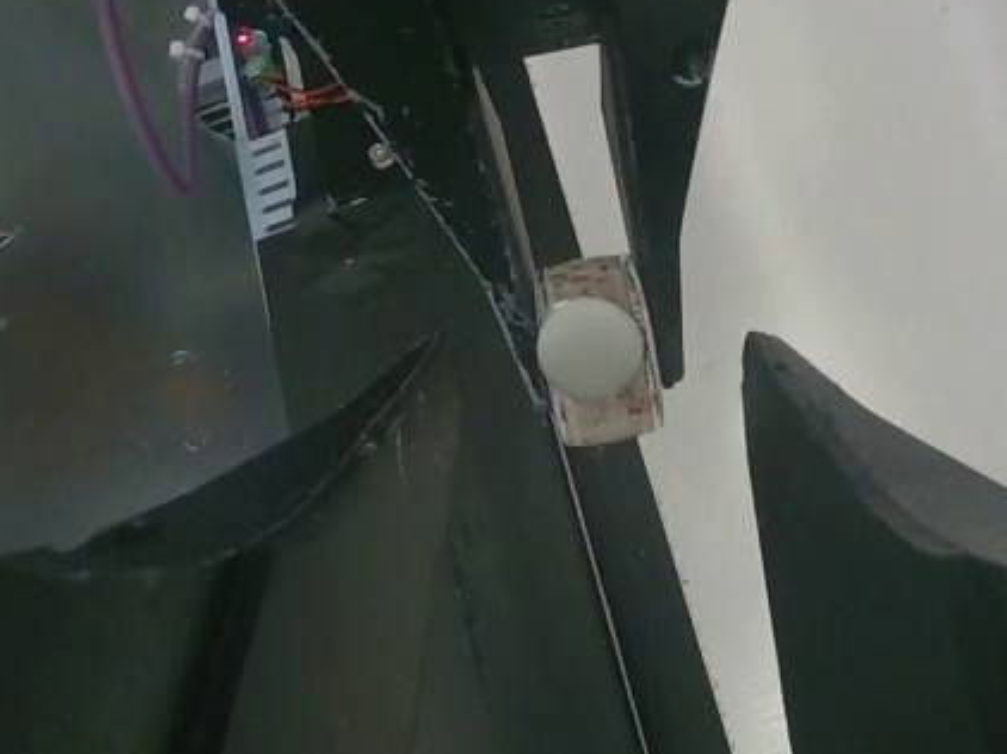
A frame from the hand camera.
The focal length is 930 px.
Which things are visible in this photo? The photo shows two dark gripper fingers, a round white object on a worn pale block, dark panels, a purple cable, and a small electronic part with a red light.
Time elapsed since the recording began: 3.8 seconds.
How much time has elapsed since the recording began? The elapsed time since the recording began is 3.8 seconds.
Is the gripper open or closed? The gripper is open, with a wide gap between its two fingers.
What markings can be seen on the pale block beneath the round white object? Reddish-brown specks and stains
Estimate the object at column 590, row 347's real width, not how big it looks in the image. 2.0 centimetres
